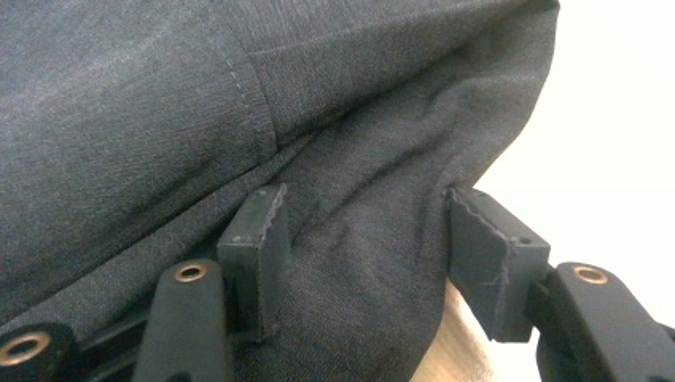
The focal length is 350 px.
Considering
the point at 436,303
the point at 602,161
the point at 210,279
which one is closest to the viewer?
the point at 210,279

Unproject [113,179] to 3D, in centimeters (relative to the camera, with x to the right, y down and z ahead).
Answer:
(-5.7, -0.3, 8.8)

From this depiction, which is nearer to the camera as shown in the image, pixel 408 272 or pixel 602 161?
pixel 408 272

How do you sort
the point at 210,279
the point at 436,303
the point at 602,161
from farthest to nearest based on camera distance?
the point at 602,161, the point at 436,303, the point at 210,279

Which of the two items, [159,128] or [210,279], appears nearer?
[210,279]

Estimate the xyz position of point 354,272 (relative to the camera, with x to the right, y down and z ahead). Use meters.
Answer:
(0.004, 0.021, 0.089)

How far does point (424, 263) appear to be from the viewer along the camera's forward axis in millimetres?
92

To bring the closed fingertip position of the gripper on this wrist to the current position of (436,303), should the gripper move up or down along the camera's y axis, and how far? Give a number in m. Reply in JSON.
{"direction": "down", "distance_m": 0.022}

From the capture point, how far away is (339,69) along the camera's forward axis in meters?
0.111

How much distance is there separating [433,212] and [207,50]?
7.2 cm

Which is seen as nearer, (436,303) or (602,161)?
(436,303)

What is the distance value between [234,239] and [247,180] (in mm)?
30

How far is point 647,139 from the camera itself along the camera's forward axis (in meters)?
0.122

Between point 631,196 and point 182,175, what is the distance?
0.144m

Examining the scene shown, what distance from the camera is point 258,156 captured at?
3.68 inches

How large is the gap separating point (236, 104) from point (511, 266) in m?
0.081

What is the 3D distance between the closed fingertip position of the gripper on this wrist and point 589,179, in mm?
80

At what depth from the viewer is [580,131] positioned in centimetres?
12.7

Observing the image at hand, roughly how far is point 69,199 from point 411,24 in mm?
111

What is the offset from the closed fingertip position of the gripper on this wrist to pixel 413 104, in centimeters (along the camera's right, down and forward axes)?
(1.7, -3.5, 0.3)

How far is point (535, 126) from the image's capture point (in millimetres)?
116

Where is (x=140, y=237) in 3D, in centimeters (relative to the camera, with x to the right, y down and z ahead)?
(-4.9, 1.2, 8.6)

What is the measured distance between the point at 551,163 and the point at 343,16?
89 millimetres

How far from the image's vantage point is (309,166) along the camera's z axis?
104mm

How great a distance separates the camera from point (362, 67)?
0.113 meters

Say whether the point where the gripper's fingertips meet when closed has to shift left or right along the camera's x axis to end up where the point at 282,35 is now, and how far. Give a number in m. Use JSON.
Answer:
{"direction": "left", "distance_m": 0.023}

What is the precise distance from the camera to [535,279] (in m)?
0.067
